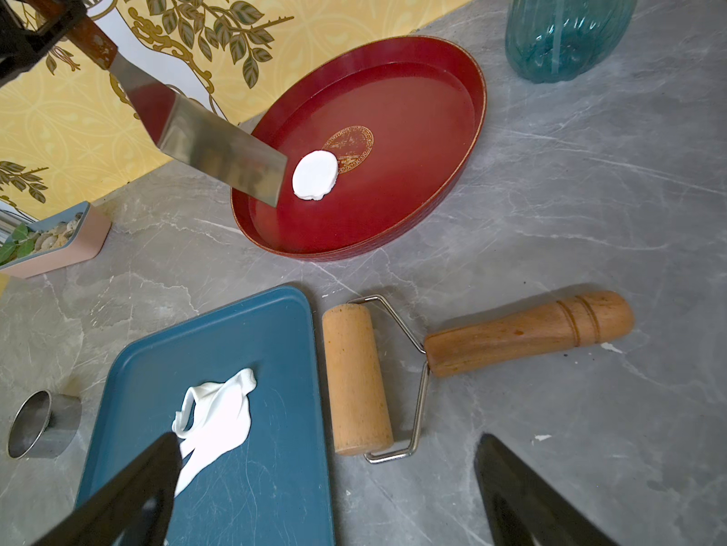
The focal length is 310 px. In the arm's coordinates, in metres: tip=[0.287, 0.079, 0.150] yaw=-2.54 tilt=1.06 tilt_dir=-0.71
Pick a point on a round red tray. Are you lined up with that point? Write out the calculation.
Round red tray: pixel (419, 84)
Going straight down, the gripper lands at: (412, 463)
Gap right in the image ≈ 0.061 m
Gap up in the image ≈ 0.362 m
Image right, in the arm's axes = (cos(yaw), sin(yaw)) = (cos(-2.54), sin(-2.54)) = (-0.824, -0.566)
Image up, in the arm's axes = (-sin(yaw), cos(yaw)) = (0.566, -0.824)
Move = gap right * image right + gap up * image up = 0.061 * (-0.824, -0.566) + 0.362 * (0.566, -0.824) = (0.155, -0.333) m
Goal = tip + move = (0.287, 0.079) + (0.155, -0.333) = (0.442, -0.254) m
Length of the move = sqrt(0.155^2 + (-0.333)^2) = 0.367 m
Lined up (within 0.02 m)? 0.367 >= 0.02, so no
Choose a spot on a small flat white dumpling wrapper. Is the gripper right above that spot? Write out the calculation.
Small flat white dumpling wrapper: pixel (315, 175)
Going straight down, the gripper lands at: (412, 463)
Gap right in the image ≈ -0.072 m
Gap up in the image ≈ 0.275 m
Image right, in the arm's axes = (cos(yaw), sin(yaw)) = (cos(-2.54), sin(-2.54)) = (-0.824, -0.566)
Image up, in the arm's axes = (-sin(yaw), cos(yaw)) = (0.566, -0.824)
Move = gap right * image right + gap up * image up = -0.072 * (-0.824, -0.566) + 0.275 * (0.566, -0.824) = (0.215, -0.186) m
Goal = tip + move = (0.287, 0.079) + (0.215, -0.186) = (0.502, -0.107) m
Length of the move = sqrt(0.215^2 + (-0.186)^2) = 0.284 m
Lined up (within 0.02 m)? 0.284 >= 0.02, so no
